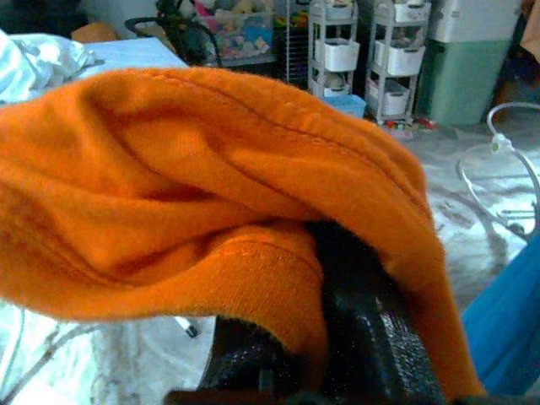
1. Give the 3D distance separating the orange cloth seen at column 193, row 176 and the point at column 115, row 142. Report lengths in centimetres.
2.0 cm
2. Find the distance between the point at column 108, row 127 and the point at column 240, row 107. Report lengths in centimetres.
2.9 cm
3. Guess how far the point at column 31, row 161 is from the lens. Report lengths in centimetres.
7.4 cm
